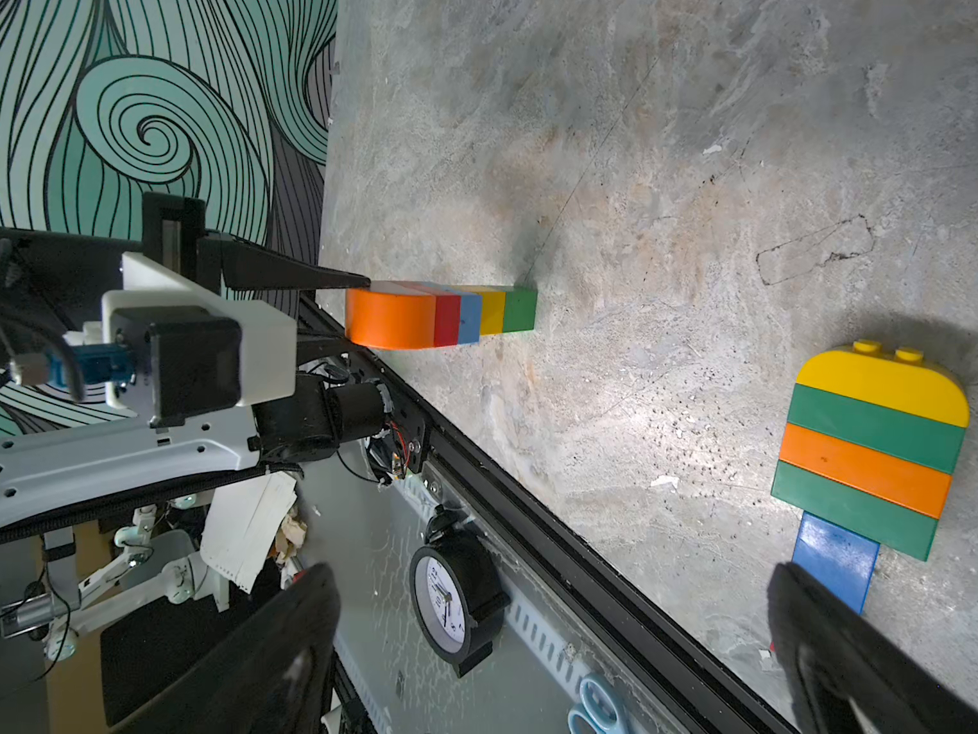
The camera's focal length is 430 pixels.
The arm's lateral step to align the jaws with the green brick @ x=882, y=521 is 15.1cm to the right.
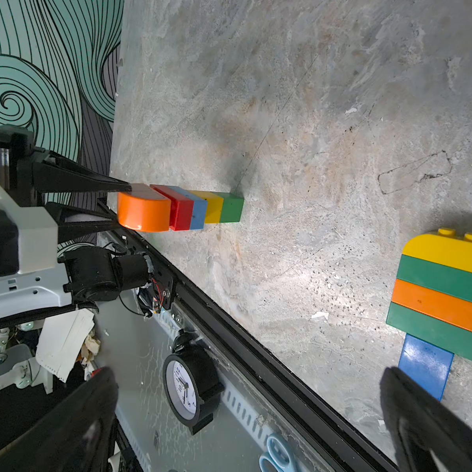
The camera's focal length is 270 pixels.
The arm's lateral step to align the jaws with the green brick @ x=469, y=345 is 15.8cm to the right.
